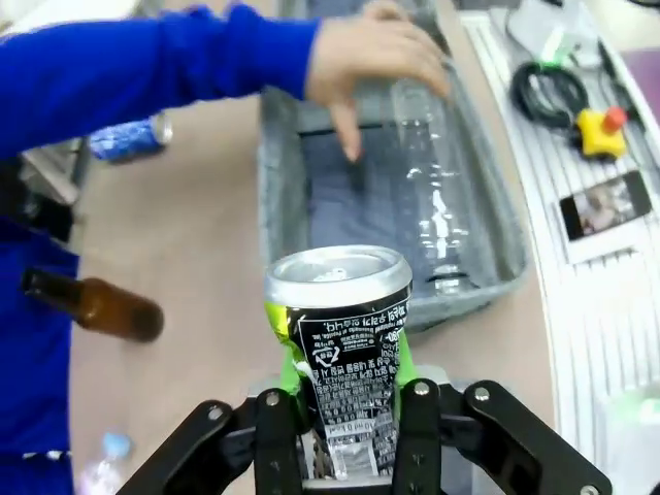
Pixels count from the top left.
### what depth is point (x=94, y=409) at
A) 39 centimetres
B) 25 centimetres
A) 39 centimetres

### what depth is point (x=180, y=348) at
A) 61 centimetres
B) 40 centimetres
B) 40 centimetres

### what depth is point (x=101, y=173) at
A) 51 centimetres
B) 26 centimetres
A) 51 centimetres

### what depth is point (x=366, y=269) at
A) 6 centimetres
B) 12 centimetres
B) 12 centimetres

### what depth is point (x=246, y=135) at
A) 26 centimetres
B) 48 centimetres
B) 48 centimetres

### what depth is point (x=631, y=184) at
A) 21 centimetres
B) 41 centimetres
B) 41 centimetres

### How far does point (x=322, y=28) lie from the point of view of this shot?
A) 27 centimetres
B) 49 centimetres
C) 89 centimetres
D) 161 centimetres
A) 27 centimetres

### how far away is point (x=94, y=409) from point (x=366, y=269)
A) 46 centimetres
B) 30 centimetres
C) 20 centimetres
A) 46 centimetres

